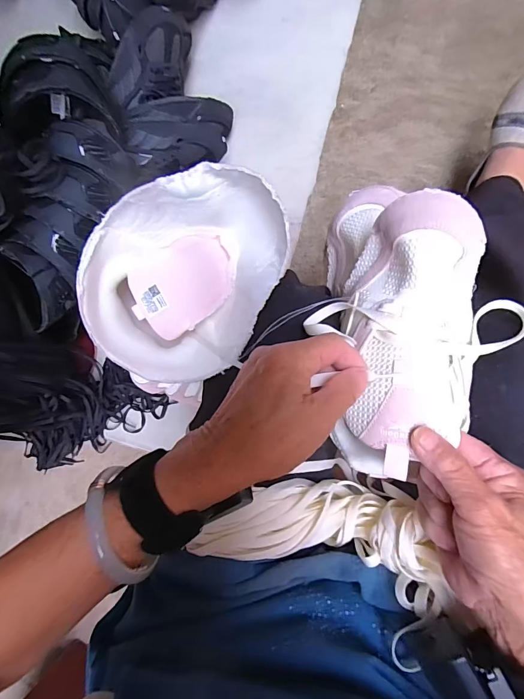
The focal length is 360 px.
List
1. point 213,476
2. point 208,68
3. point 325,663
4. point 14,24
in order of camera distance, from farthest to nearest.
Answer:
point 14,24
point 208,68
point 325,663
point 213,476

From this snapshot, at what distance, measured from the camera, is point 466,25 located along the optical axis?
65.1 cm

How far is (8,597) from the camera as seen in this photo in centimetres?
19.1

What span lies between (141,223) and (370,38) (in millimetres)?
666

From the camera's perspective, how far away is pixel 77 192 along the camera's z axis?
526mm

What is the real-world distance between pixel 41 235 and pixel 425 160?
2.135 ft

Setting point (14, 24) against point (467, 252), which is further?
point (14, 24)

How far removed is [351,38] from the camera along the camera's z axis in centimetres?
67.4

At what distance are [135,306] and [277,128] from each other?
0.53m

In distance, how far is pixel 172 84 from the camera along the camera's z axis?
63.1 centimetres

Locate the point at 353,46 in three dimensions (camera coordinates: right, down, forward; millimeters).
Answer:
(170, -564, 677)

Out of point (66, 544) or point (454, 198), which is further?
point (454, 198)

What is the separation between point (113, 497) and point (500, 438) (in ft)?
0.88

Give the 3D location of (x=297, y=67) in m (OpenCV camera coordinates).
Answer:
(0.067, -0.540, 0.697)

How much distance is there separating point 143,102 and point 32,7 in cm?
57.3

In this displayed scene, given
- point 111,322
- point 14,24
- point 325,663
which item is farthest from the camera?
point 14,24

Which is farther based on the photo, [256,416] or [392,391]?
[392,391]

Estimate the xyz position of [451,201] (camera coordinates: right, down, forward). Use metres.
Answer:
(0.132, -0.104, 0.254)

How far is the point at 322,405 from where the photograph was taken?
0.697ft

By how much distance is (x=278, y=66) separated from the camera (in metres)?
0.71

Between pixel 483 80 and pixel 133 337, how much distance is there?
742mm

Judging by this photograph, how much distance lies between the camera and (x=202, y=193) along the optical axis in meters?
0.28

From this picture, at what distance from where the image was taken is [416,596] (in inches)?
10.74
